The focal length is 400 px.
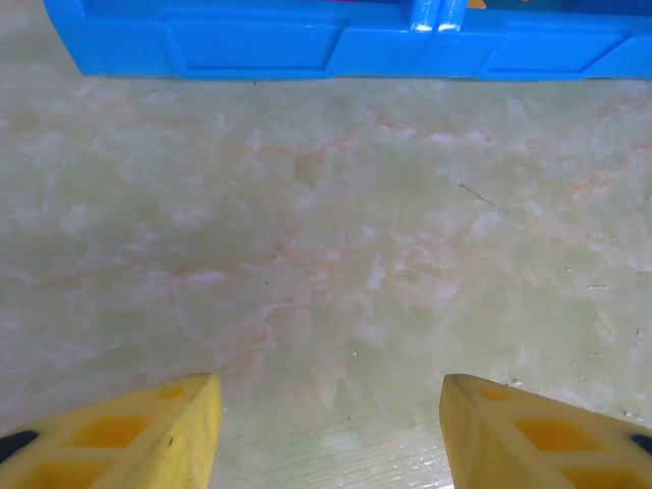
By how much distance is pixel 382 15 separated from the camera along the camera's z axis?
6.78 inches

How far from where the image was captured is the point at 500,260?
22.1 centimetres

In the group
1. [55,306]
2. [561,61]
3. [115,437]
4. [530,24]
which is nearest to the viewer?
[115,437]

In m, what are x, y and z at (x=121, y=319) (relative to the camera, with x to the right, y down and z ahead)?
(-0.090, 0.033, 0.174)

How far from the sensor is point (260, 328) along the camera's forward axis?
18.6 cm

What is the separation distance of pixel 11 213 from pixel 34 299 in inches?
1.58

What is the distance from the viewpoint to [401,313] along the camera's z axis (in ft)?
0.661

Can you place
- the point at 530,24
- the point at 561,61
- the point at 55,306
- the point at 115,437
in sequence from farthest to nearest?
1. the point at 561,61
2. the point at 530,24
3. the point at 55,306
4. the point at 115,437

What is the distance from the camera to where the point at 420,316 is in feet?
0.666

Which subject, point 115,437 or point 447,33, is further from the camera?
point 447,33

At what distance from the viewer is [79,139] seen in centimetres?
18.9

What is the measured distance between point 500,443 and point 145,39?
0.178m

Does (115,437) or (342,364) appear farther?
(342,364)

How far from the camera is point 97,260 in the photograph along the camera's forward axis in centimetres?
17.8

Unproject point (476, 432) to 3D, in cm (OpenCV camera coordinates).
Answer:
(2.8, 3.5, 7.3)

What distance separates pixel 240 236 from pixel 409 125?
11.5 centimetres

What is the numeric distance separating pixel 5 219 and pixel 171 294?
79 millimetres

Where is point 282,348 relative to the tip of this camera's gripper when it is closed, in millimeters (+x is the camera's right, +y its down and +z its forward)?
(-21, 19, 90)

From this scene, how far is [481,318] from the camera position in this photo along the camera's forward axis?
210 mm

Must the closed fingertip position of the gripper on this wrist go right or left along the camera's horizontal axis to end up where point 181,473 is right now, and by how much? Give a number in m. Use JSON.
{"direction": "left", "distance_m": 0.027}

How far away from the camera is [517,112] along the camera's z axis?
0.248 meters

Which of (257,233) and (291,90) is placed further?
(291,90)

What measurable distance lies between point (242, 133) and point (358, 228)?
0.253ft

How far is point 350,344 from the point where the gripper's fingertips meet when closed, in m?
0.100

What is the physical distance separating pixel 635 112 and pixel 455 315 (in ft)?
0.659

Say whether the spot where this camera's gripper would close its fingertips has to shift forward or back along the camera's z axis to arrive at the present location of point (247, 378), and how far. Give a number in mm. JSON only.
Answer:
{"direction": "forward", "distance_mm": 84}

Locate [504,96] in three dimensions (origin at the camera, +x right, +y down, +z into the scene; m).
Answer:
(0.112, -0.093, 0.249)
